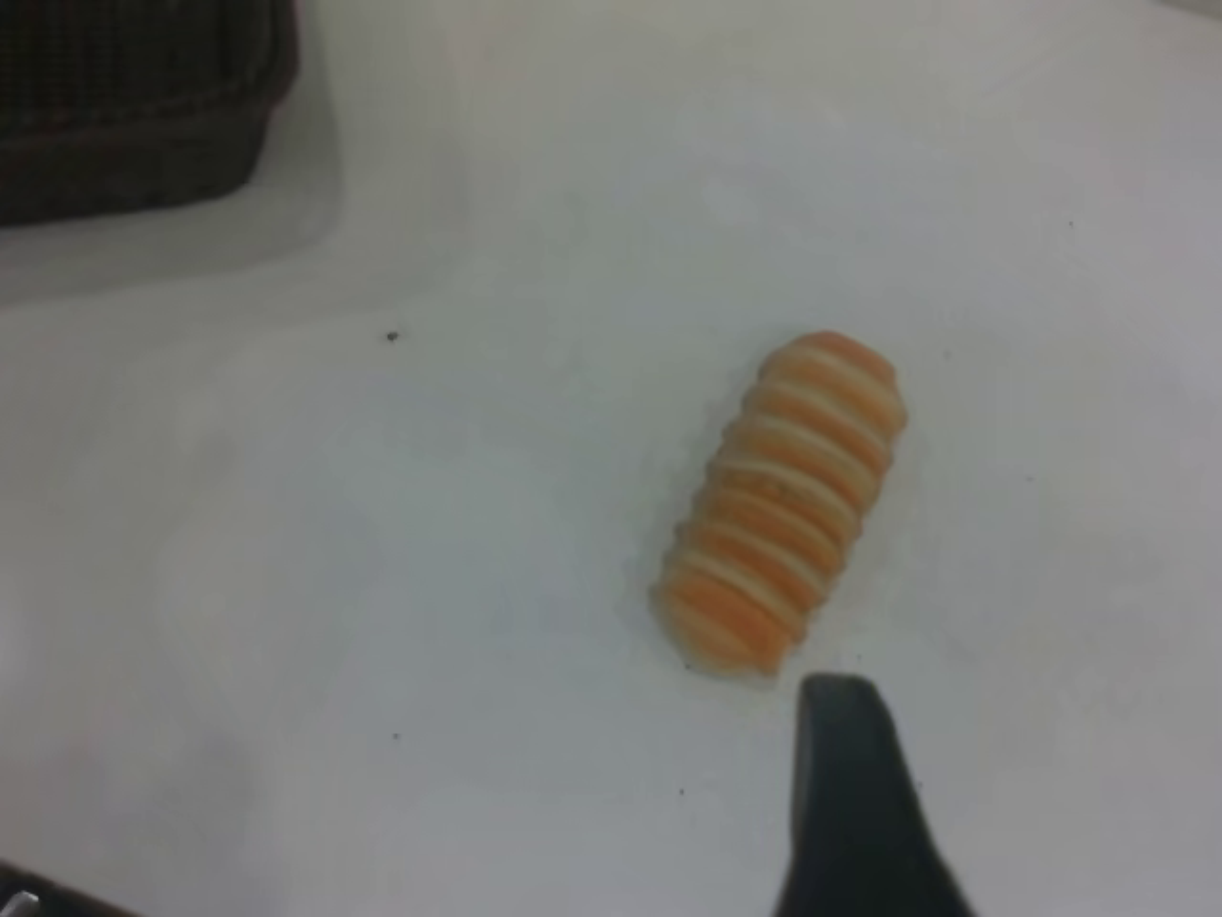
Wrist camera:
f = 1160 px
How long is the bread, measured along its longest visible side? I need it in inches. -> The estimate for the length of the bread is 6 in.
Is the bread's width under 1 in? -> no
